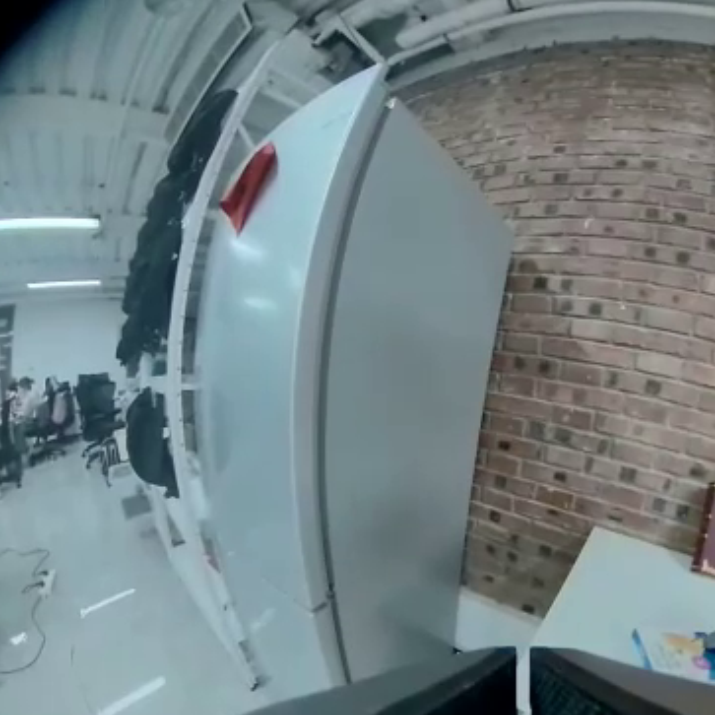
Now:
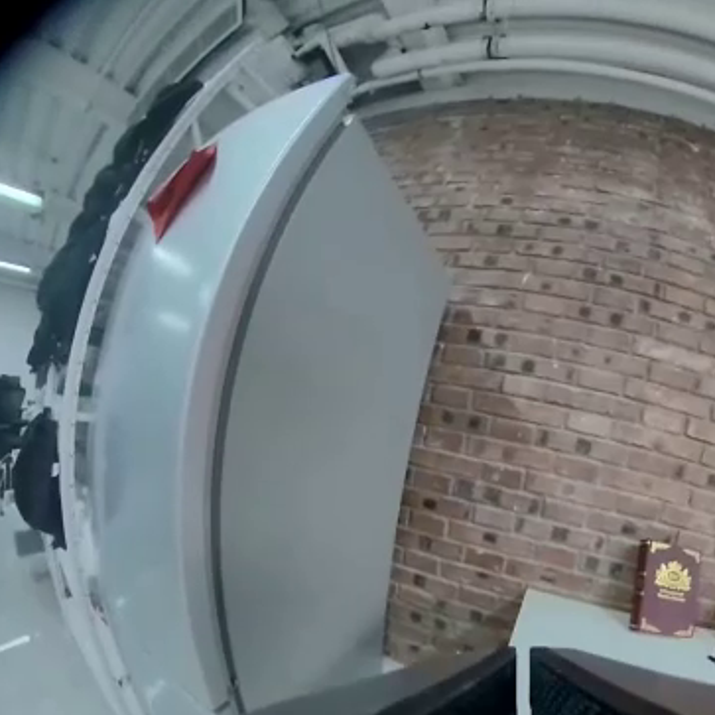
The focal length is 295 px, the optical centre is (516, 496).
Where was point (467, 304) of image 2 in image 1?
[531, 253]
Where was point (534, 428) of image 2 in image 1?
[603, 370]
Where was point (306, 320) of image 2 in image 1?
[386, 281]
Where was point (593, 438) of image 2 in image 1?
[663, 378]
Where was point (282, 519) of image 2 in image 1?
[377, 451]
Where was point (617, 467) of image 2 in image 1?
[687, 408]
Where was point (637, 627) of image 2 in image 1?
[698, 568]
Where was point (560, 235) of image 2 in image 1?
[618, 177]
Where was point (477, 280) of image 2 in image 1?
[539, 229]
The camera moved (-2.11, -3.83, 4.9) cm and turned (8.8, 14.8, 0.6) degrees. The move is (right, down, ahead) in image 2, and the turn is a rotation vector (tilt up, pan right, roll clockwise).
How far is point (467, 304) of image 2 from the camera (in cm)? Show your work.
Match in image 1: (531, 253)
Lens distortion: too large to triangulate
Estimated depth ≈ 74.6 cm
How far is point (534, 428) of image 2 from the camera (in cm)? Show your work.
Match in image 1: (603, 370)
Lens distortion: too large to triangulate
Estimated depth ≈ 75.6 cm
